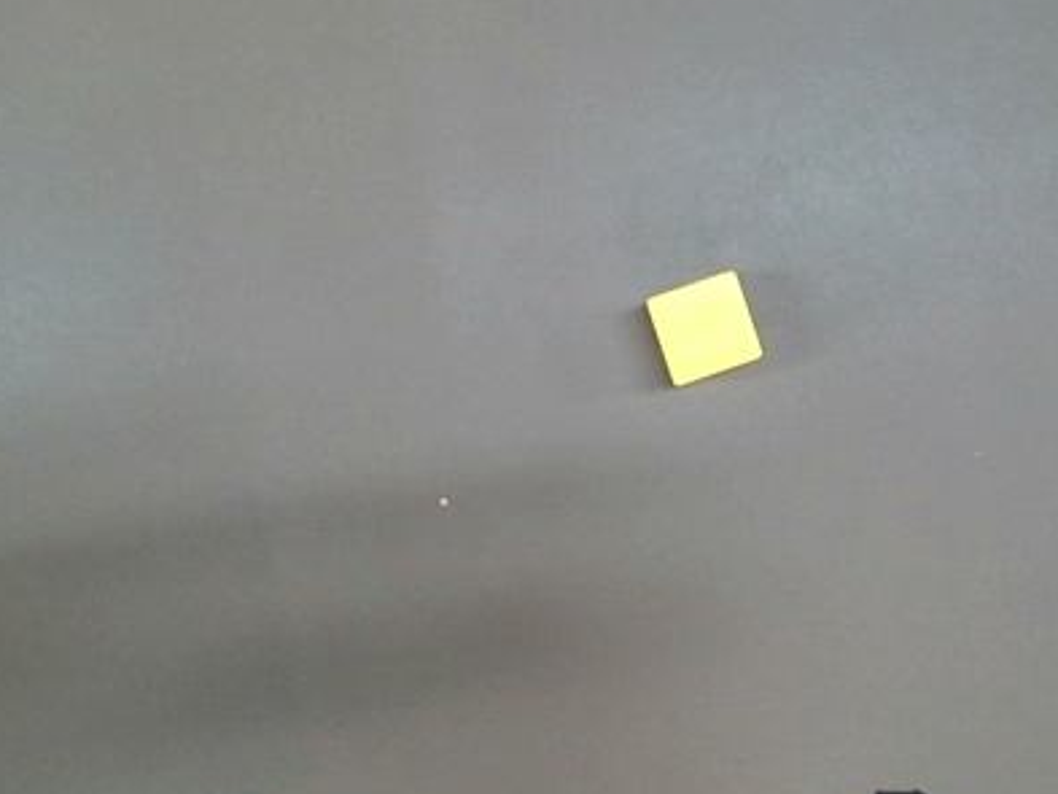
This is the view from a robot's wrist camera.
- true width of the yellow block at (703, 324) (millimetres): 49
